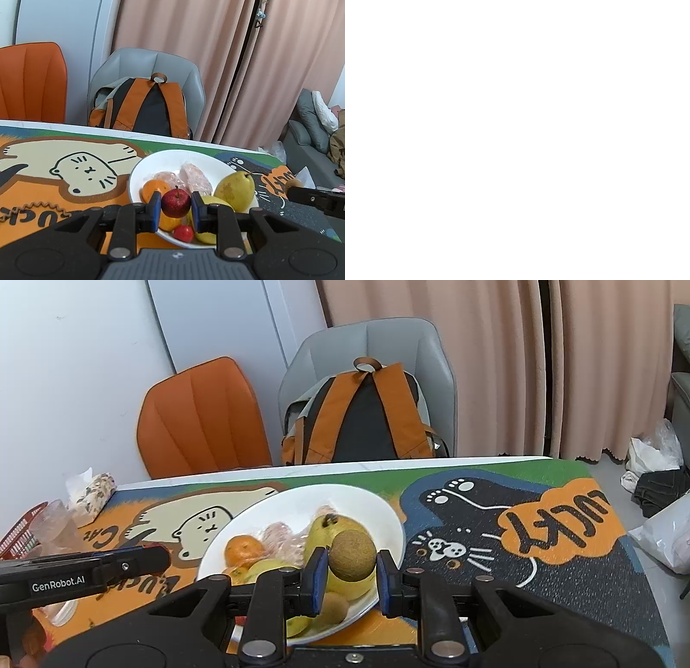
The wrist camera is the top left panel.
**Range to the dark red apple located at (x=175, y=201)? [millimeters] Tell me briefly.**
Maybe 129 millimeters.

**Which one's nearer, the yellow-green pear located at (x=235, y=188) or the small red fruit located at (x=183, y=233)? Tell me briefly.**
Going with the small red fruit.

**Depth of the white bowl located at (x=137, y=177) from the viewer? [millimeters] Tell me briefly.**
Estimated at 284 millimeters.

